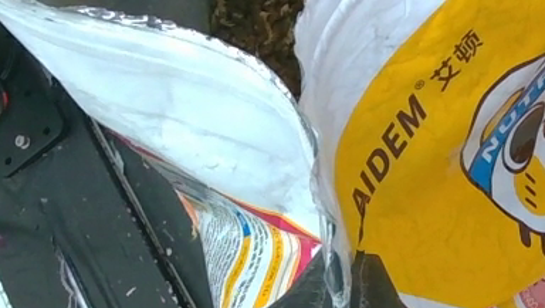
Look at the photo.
Between the point at (314, 71) and the point at (410, 151), the one closer to the camera is the point at (314, 71).
The camera is separated from the point at (295, 128) by 12.5 centimetres.
The point at (48, 162) lies at roughly 51.3 centimetres from the camera.
The range from the camera to the point at (118, 286) is 46.2 centimetres.
From where the picture was taken, the point at (226, 17) is about 45.8 centimetres away.
The point at (402, 46) is at a depth of 13.8 centimetres.
The distance from the point at (226, 17) to the point at (410, 151) is 32.8 centimetres.
